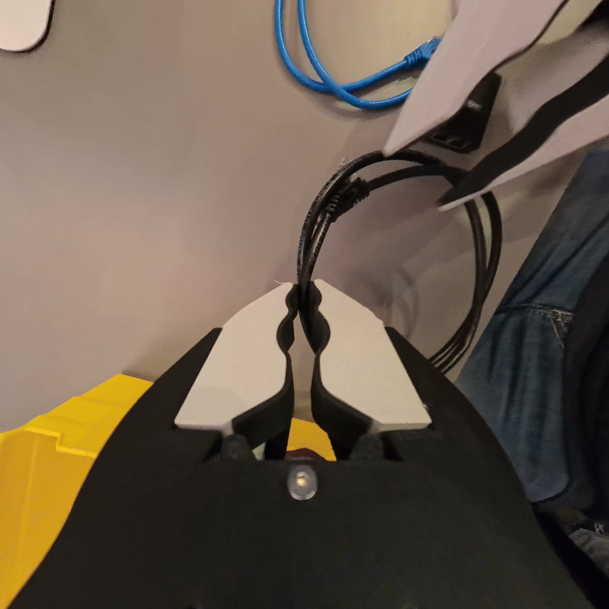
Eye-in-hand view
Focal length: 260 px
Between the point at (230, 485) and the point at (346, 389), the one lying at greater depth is the point at (346, 389).
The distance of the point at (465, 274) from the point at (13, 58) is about 419 millimeters.
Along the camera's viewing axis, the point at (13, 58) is 194 millimeters out.
